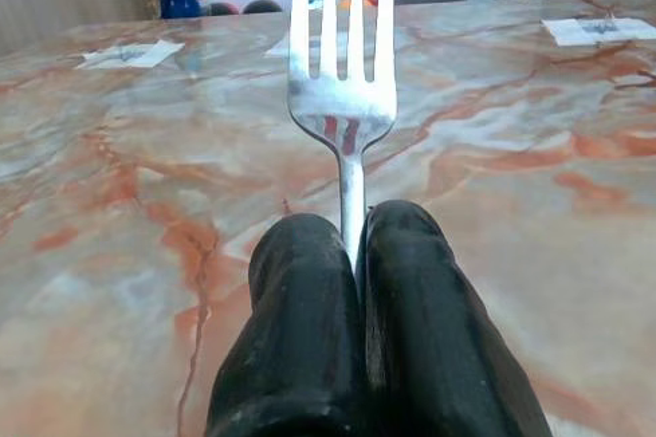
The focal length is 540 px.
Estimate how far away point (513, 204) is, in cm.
28.5
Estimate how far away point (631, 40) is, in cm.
52.0
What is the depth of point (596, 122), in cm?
36.3
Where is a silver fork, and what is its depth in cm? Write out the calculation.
Position in the image: (349, 111)
Endpoints: (301, 126), (391, 126)
Size in the image = 391 - 301 = 90 px
Physical size ~ 2.0 cm
Depth = focal length * physical size / size in the image = 540 * 2.0 / 90 = 12.0 cm
